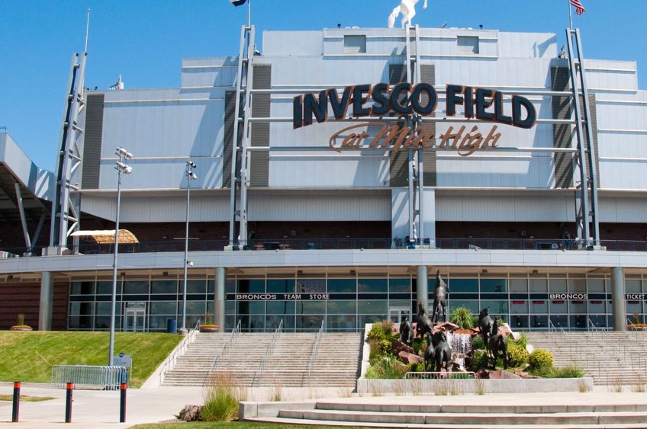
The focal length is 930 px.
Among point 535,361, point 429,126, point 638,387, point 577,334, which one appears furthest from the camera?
point 429,126

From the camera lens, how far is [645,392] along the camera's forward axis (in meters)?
33.8

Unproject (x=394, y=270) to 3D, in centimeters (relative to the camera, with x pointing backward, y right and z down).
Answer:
(-6718, 518, 400)

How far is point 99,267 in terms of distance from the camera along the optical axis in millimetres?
67541

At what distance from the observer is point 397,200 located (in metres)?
73.1

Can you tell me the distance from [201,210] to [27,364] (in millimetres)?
24250

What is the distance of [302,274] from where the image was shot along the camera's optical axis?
225ft

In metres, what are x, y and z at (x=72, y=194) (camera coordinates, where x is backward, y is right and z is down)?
(-76.61, -20.26, -1.68)

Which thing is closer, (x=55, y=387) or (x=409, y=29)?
(x=55, y=387)

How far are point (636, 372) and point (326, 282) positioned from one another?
991 inches

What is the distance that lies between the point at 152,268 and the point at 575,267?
99.4ft

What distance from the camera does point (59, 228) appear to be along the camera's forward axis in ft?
243

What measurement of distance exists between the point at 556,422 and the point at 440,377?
14.8 m

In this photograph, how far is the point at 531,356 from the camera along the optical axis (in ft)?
138

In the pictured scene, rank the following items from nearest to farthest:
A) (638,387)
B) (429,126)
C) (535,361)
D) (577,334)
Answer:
(638,387), (535,361), (577,334), (429,126)

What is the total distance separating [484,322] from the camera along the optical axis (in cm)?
4187

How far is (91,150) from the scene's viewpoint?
253ft

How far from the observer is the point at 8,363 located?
54622 millimetres

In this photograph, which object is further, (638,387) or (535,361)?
(535,361)

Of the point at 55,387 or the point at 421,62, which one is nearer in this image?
the point at 55,387

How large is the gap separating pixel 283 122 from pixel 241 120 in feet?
11.1

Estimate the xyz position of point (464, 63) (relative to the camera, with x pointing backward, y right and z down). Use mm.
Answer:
(-76290, 11770, -12624)

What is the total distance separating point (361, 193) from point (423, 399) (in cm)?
4517
